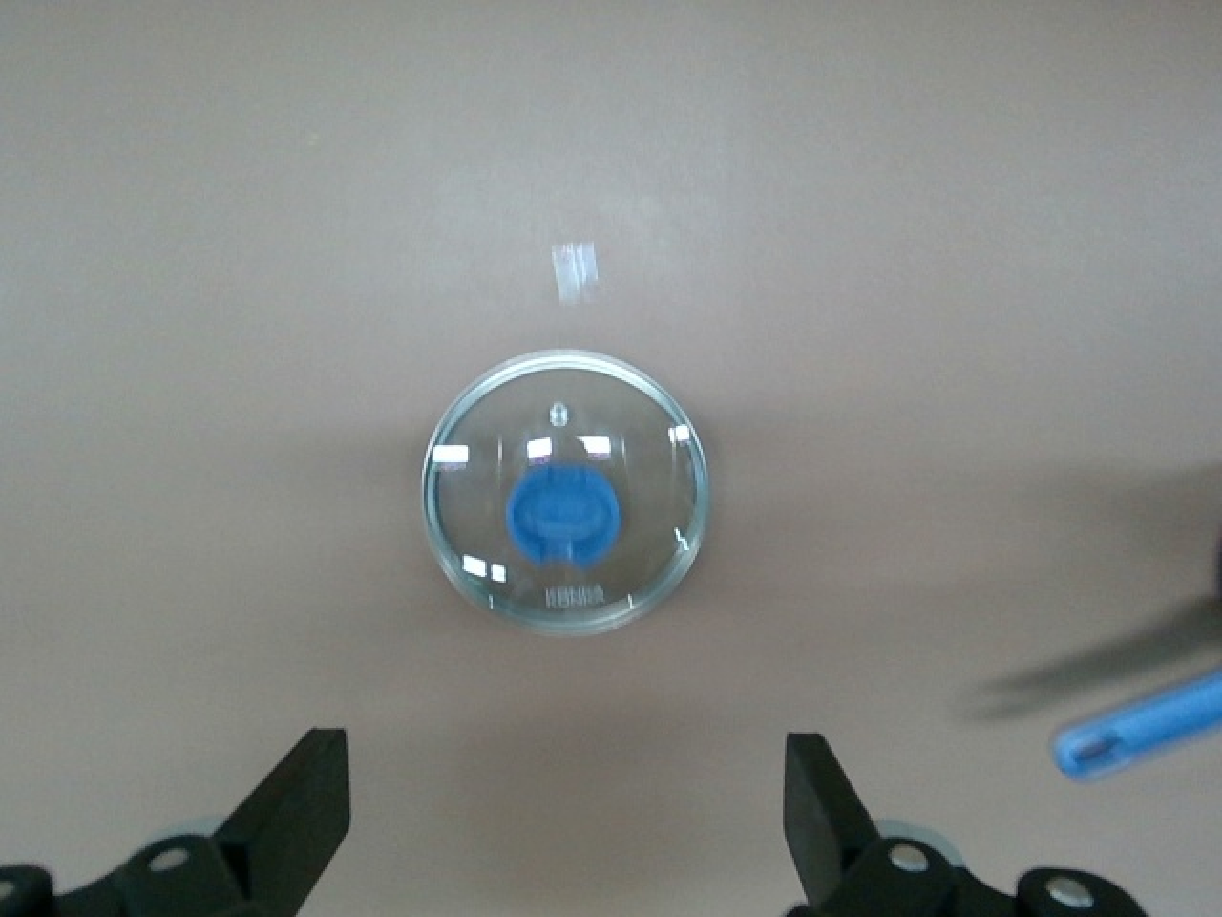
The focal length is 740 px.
Let's figure out how wide the lid seen at <566, 476> is.
Answer:
16.8 cm
What's the distance from my viewpoint to the lid seen at <566, 476>?
Answer:
40.2 cm
